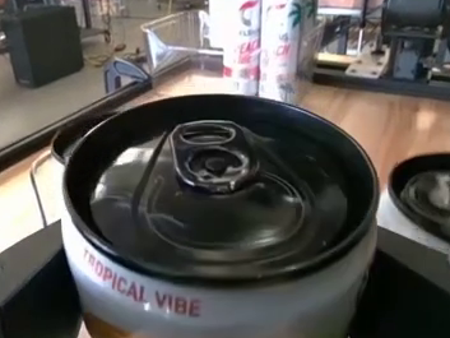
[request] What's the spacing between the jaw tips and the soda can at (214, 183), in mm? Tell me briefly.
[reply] The Euclidean distance from the gripper fingertips to the soda can at (214, 183) is 34 millimetres.
